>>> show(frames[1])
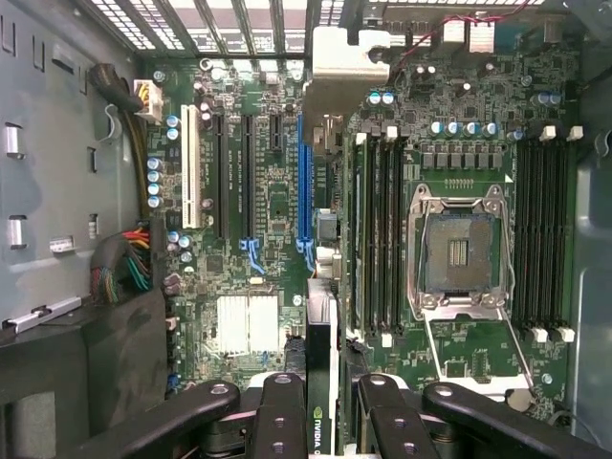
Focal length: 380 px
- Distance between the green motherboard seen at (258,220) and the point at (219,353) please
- about 10.5 cm
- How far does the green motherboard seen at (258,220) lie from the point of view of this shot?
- about 27.9 cm
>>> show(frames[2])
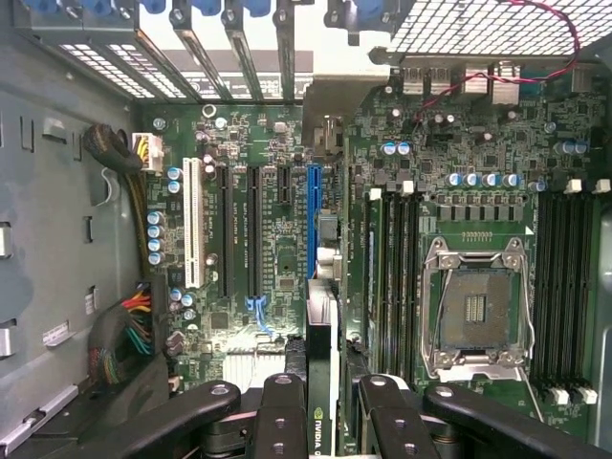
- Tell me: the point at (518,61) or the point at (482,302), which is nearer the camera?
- the point at (518,61)
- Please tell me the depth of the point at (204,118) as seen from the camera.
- about 25.5 cm
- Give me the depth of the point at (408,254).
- about 26.4 cm
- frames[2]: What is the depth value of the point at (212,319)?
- about 26.5 cm
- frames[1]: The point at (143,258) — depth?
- about 25.5 cm
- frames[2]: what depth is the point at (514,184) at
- about 25.8 cm
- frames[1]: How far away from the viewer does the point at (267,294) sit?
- about 28.1 cm
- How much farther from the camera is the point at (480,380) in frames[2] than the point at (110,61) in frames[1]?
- 4.0 cm
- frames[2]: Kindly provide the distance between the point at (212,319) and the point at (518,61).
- about 25.9 cm
